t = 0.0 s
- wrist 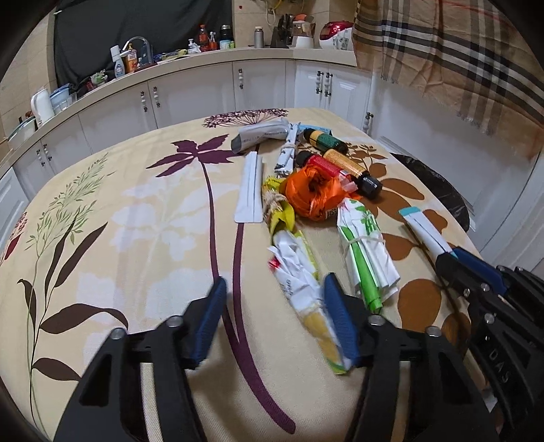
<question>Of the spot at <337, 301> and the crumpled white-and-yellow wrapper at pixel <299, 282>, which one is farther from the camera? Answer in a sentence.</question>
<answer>The crumpled white-and-yellow wrapper at pixel <299, 282> is more distant.</answer>
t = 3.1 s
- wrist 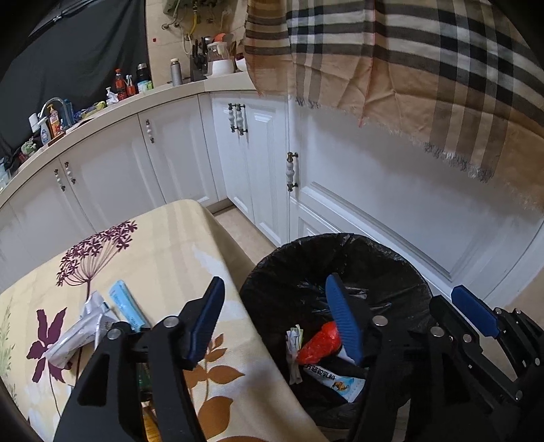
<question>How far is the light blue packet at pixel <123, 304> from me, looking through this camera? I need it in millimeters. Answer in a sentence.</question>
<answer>The camera is 144 millimetres from the light blue packet at pixel <123, 304>.</answer>
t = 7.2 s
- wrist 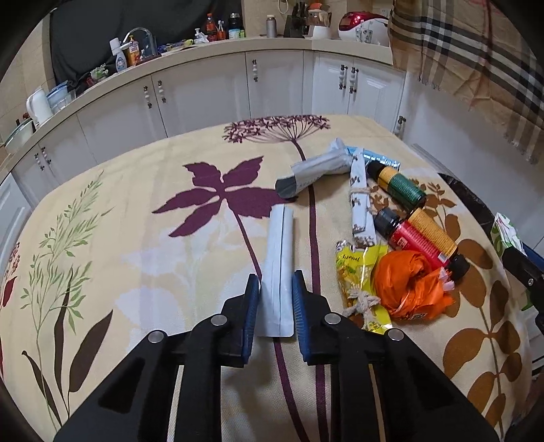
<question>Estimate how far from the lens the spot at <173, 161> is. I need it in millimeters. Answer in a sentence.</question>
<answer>The spot at <173, 161> sits about 240 millimetres away.</answer>
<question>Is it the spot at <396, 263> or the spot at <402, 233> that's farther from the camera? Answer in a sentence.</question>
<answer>That would be the spot at <402, 233>.</answer>
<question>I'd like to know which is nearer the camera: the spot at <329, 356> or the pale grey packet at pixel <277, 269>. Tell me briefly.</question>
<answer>The spot at <329, 356>.</answer>
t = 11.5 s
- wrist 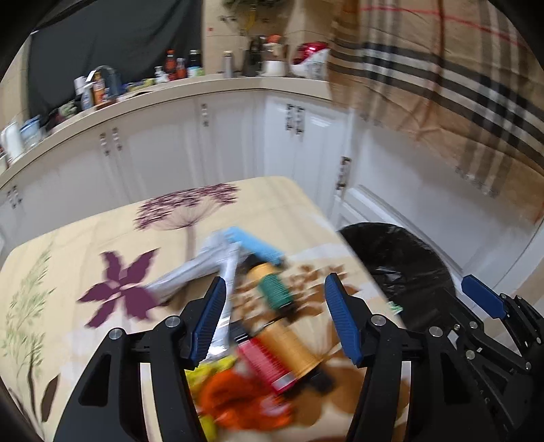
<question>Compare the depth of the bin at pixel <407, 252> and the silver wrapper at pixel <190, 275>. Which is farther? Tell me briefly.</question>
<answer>Looks like the bin.</answer>
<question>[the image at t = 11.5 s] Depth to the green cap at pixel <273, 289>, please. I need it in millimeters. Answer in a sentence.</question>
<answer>Its depth is about 172 millimetres.</answer>
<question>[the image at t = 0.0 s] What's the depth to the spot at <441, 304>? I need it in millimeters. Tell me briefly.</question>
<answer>110 millimetres, roughly.</answer>
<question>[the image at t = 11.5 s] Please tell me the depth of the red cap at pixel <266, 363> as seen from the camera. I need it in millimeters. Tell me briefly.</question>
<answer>127 millimetres or so.</answer>
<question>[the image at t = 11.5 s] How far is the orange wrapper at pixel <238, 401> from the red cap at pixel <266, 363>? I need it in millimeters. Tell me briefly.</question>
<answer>Approximately 37 millimetres.</answer>
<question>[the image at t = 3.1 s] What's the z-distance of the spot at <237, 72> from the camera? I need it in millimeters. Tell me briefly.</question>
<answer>882 millimetres from the camera.</answer>
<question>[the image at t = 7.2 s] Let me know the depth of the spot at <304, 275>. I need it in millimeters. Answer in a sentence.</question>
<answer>The depth is 136 millimetres.</answer>
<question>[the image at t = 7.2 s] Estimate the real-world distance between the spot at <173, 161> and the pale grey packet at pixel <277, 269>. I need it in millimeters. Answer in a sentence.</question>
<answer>I'd say 206 millimetres.</answer>
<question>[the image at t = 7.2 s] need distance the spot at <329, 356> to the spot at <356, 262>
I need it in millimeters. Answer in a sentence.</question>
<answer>My estimate is 73 millimetres.</answer>
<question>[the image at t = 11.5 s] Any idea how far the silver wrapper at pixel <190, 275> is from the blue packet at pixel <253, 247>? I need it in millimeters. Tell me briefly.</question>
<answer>Best guess: 72 millimetres.</answer>
